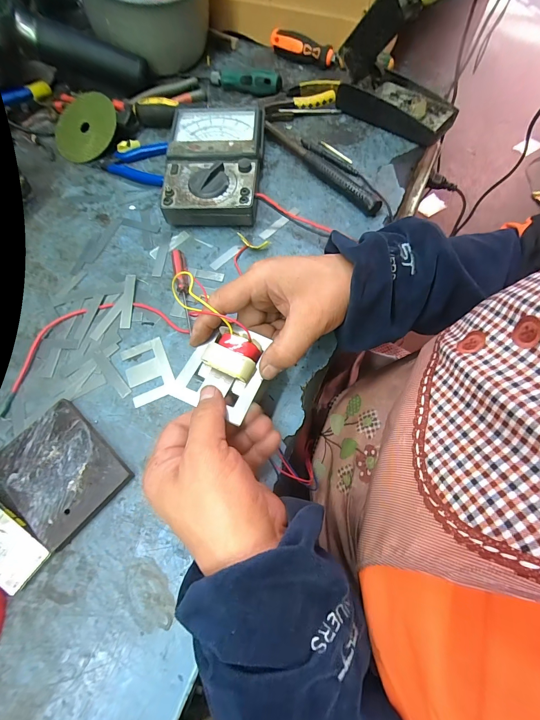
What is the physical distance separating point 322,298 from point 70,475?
0.261 m

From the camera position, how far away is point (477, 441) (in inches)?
6.39

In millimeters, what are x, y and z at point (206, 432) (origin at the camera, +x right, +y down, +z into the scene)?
(-42, 48, 211)

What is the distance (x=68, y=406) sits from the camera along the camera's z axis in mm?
300

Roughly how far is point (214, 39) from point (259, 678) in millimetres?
840

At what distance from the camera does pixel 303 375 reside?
0.313 meters

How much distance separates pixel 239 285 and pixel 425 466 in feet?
0.599

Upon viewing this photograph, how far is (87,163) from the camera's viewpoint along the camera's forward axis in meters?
0.455

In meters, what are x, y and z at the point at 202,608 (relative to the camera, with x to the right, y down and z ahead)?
(-0.037, 0.135, 0.172)

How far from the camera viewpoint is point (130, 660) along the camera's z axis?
23.3cm

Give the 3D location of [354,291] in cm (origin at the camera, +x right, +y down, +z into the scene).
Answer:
(6.7, -5.4, 25.2)

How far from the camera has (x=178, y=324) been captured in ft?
1.131

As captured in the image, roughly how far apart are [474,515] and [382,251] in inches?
8.05

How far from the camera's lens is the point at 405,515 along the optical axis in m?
0.181

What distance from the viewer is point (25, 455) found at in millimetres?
283

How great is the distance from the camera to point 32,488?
0.271 metres

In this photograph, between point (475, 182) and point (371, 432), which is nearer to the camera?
point (371, 432)

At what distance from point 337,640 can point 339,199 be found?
0.435 meters

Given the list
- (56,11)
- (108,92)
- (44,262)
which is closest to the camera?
(44,262)

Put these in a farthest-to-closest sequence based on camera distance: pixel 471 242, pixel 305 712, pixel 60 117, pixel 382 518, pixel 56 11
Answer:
pixel 56 11
pixel 60 117
pixel 471 242
pixel 382 518
pixel 305 712

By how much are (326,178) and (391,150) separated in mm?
115

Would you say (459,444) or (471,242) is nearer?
(459,444)
